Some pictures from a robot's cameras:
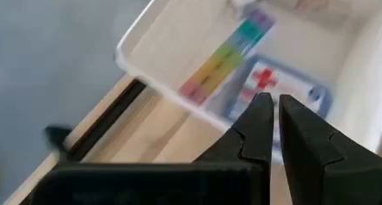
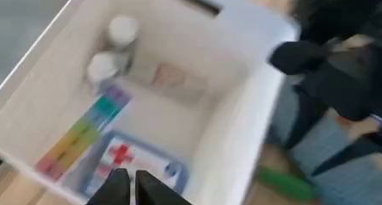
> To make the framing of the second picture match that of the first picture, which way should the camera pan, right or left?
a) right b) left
b
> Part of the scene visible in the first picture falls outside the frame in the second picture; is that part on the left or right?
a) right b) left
b
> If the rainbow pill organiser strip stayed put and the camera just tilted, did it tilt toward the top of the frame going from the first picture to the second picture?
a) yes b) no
a
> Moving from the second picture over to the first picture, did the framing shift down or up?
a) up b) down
b
